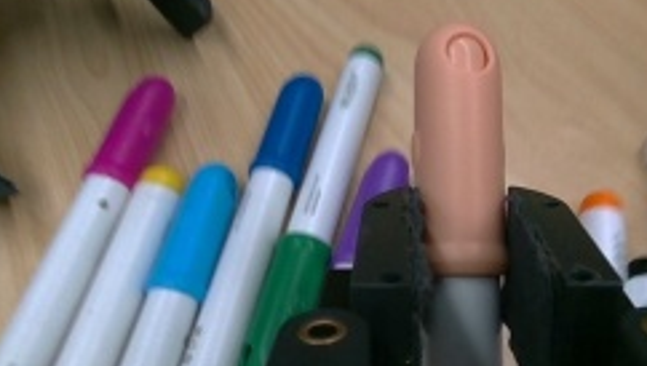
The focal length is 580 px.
Q: Estimate the real-world distance between the peach-capped marker located at (x=461, y=156) and point (x=196, y=289). [mm]
A: I'd say 104 mm.
Q: Range to the peach-capped marker located at (x=461, y=156), in mm?
A: Somewhere near 94 mm.
Q: Which one's further back, point (x=613, y=241) or point (x=300, y=142)?
A: Point (x=300, y=142) is further away.
Q: Can you tell if point (x=196, y=289) is more than 71 mm away from the camera? Reply YES or NO.
A: YES.
Q: Tell me the distance from the camera to point (x=121, y=148). [mm]
A: It's about 200 mm away.
